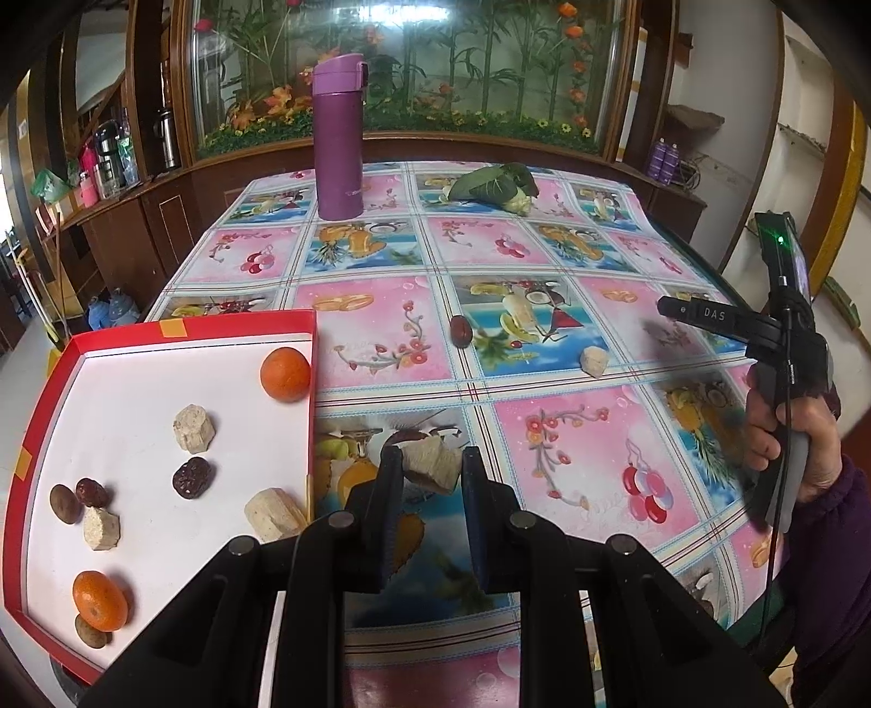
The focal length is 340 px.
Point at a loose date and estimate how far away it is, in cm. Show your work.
Pixel: (460, 330)
Endpoints: (460, 314), (462, 349)
Size in the image = sqrt((462 - 460)^2 + (349 - 314)^2) = 35 px
Actual size ≈ 2.8 cm
Distance = focal length * actual size / size in the image = 340 * 2.8 / 35 = 27.2 cm
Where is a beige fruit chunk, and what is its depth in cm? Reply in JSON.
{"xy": [430, 469], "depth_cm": 11.9}
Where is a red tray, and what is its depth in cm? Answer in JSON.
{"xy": [191, 327], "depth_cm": 21.1}
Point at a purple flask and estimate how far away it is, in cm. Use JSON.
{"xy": [339, 142], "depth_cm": 32.7}
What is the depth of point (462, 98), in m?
1.008
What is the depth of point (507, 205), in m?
0.450
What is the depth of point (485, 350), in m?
0.255
